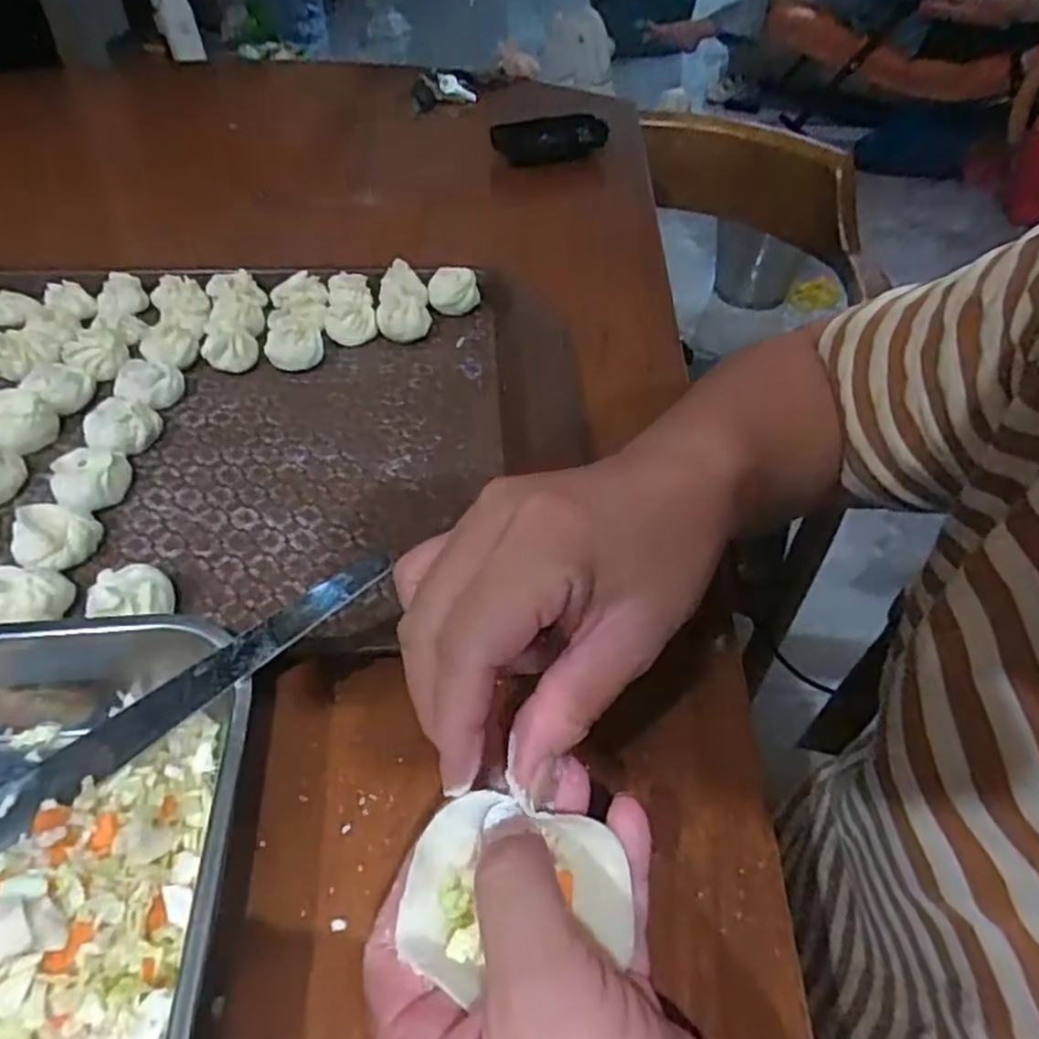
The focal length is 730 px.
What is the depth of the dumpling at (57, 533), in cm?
31.4
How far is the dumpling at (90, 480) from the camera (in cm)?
34.2
